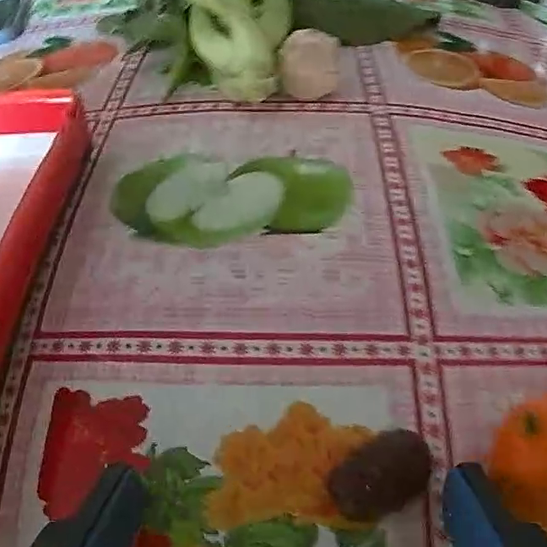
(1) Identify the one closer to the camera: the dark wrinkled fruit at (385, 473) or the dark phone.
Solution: The dark wrinkled fruit
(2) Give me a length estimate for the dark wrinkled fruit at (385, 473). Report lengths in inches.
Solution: Approx. 1.0 inches
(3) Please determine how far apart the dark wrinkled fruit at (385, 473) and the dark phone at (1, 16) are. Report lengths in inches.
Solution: Approx. 14.7 inches
